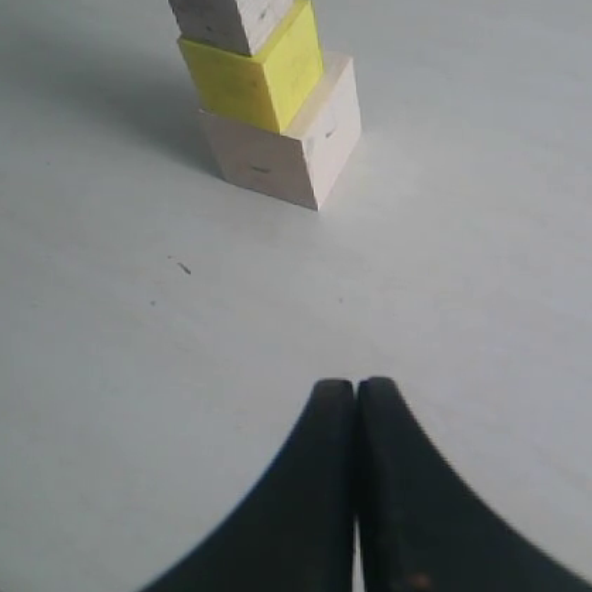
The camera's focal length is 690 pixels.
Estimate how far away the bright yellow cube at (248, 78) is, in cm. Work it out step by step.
Real size ≈ 8.1 cm
Edge pixels: (200, 95), (319, 54)
Apparent size = sqrt((319 - 200)^2 + (95 - 54)^2) = 126 px
Depth = focal length * real size / apparent size = 690 * 8.1 / 126 = 44.4 cm
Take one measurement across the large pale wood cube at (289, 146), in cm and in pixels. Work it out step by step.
Real size ≈ 11.3 cm
Edge pixels: (224, 177), (359, 114)
Apparent size = sqrt((359 - 224)^2 + (177 - 114)^2) = 149 px
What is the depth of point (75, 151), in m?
0.57
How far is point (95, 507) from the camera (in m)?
0.41
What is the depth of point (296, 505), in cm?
7.9
